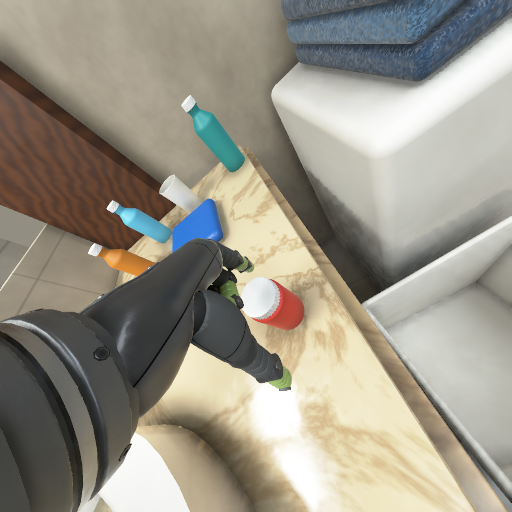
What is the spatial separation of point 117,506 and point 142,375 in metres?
0.286

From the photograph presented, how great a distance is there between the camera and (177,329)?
2.94 inches

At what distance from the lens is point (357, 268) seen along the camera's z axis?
1118 mm

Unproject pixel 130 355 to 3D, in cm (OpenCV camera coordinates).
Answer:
(-4.1, 3.2, 6.0)

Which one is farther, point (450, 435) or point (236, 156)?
point (236, 156)

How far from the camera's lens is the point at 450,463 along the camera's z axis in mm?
169

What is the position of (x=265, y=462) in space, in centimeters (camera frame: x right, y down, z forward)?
(1.1, 24.9, 22.4)

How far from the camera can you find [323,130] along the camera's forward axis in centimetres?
39.1

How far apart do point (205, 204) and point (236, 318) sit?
0.473 m

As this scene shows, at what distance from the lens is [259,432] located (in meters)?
0.241

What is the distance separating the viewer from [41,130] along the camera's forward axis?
1.574 ft

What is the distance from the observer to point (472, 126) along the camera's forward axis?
28.5cm

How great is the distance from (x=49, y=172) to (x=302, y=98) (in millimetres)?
738

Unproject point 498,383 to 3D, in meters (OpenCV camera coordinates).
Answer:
(0.876, 0.461, 0.671)

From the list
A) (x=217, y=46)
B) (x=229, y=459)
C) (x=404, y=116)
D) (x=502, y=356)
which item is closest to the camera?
(x=229, y=459)

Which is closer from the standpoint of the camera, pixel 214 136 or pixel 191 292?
pixel 191 292

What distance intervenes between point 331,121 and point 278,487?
55.6 centimetres

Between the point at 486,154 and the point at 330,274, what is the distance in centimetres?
37.0

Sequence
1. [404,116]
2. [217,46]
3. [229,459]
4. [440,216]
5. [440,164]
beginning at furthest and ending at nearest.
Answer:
[217,46] > [440,216] > [440,164] > [404,116] > [229,459]

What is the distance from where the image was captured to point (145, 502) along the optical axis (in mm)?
190

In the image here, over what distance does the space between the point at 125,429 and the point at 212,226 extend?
425 mm

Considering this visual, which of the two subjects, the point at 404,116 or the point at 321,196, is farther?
the point at 321,196

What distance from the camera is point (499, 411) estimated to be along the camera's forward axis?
647mm
